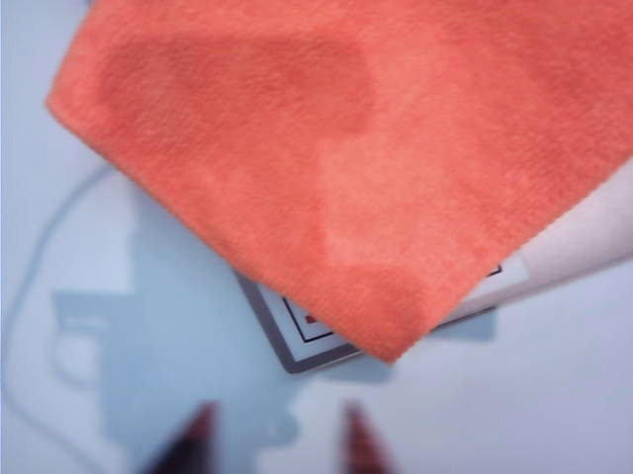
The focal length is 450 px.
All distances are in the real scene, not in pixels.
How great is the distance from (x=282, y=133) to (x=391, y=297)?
63mm

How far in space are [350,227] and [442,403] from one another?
0.096 metres

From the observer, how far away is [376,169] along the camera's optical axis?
0.139 m

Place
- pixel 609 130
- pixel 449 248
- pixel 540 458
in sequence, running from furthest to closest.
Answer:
pixel 540 458
pixel 449 248
pixel 609 130

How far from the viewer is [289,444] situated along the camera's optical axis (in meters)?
0.207

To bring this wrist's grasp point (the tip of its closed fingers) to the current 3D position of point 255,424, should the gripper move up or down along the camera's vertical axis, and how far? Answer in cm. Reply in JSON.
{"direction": "down", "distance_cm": 4.8}

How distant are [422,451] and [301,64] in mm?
165

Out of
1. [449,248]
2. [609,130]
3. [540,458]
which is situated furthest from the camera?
[540,458]

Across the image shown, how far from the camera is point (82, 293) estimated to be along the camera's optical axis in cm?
20.7

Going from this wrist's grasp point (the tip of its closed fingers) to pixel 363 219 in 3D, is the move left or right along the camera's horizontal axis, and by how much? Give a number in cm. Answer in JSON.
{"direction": "right", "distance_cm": 2.1}

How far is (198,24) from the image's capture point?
141mm

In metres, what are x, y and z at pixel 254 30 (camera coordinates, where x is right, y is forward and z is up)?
(-0.022, 0.140, 0.065)

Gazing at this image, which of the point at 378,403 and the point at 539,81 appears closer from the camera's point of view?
the point at 539,81

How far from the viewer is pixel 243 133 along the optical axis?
0.481 feet

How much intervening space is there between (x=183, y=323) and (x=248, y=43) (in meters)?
0.123

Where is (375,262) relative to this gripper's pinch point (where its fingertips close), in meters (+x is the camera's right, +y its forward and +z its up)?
(0.025, 0.048, 0.030)

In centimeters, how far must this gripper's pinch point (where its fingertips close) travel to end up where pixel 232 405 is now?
12.4

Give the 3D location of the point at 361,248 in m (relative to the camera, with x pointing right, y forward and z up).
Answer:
(0.012, 0.143, -0.003)

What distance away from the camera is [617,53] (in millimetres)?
114

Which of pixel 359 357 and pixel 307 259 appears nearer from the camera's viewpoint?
pixel 307 259

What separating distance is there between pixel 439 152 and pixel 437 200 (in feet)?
0.048

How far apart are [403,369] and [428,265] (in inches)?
2.65

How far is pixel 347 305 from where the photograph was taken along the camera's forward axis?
14.6 centimetres

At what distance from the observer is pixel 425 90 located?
0.133 m

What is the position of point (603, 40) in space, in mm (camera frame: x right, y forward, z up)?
(71, 114, 50)

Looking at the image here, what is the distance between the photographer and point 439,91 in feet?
0.435

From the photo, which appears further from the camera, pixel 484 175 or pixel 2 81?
pixel 2 81
